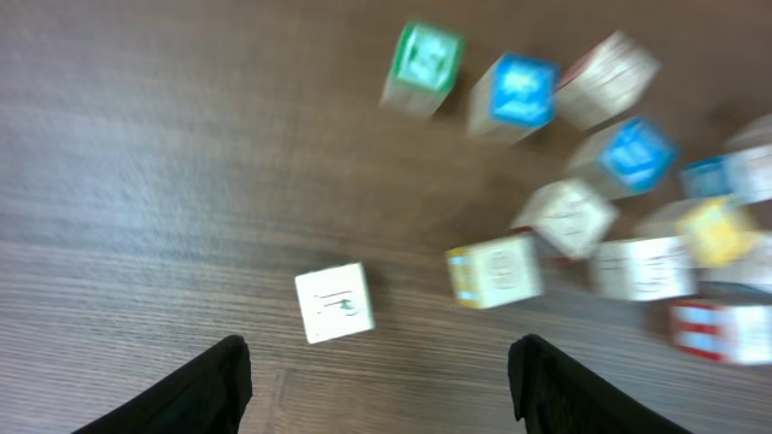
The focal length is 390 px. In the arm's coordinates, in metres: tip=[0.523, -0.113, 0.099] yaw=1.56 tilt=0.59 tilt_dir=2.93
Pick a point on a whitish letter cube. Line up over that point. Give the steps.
Whitish letter cube: pixel (335, 312)
Spot straight below the gripper: (361, 316)
Error right in the image: about -0.011 m
Error up in the image: about 0.002 m
Image right, in the arm's axes = (cos(yaw), sin(yaw)) = (cos(1.56), sin(1.56)) = (0.011, 1.000)
Image up, in the arm's axes = (-sin(yaw), cos(yaw)) = (-1.000, 0.011)
Move = error right * image right + error up * image up = -0.011 * (0.011, 1.000) + 0.002 * (-1.000, 0.011) = (-0.002, -0.011) m
Target = tip + move = (0.523, -0.113) + (-0.002, -0.011) = (0.521, -0.124) m
Distance to move = sqrt((-0.002)^2 + (-0.011)^2) = 0.011 m
Already lined up (within 0.02 m)? 0.011 < 0.02, so yes
